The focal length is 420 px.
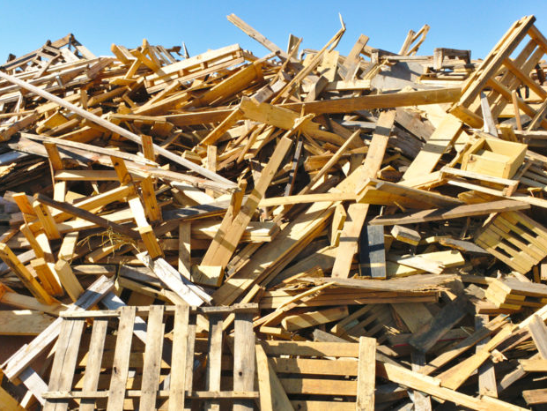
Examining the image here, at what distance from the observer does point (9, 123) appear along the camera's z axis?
759 centimetres

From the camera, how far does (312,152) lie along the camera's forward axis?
644cm

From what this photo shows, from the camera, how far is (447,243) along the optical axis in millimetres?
5251

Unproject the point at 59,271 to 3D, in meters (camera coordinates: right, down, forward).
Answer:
(-2.15, 0.66, 4.20)

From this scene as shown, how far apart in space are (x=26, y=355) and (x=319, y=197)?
3.63m

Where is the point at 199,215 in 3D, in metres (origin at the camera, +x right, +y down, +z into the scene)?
(-0.95, 0.13, 5.42)

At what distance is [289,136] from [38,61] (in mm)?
8607

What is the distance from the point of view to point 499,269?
18.4ft

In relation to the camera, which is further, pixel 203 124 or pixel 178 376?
pixel 203 124

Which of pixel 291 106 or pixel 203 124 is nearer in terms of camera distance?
pixel 291 106

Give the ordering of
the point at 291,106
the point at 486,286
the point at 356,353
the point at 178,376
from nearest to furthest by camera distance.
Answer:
the point at 178,376
the point at 356,353
the point at 486,286
the point at 291,106

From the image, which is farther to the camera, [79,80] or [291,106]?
[79,80]

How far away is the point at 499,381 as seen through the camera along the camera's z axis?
4401 mm

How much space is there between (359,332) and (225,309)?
5.64 feet

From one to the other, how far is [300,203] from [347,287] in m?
1.48

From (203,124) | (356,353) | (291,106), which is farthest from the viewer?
(203,124)

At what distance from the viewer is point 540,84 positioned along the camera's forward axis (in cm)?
767

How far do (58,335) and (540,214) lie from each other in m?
6.13

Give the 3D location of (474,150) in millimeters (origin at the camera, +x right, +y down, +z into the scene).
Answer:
(2634, -723, 5649)

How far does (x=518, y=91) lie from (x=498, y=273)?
12.9 ft

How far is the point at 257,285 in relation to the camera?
4.97 m

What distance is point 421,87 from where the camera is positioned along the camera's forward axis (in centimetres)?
825

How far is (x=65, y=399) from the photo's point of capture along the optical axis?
365 centimetres
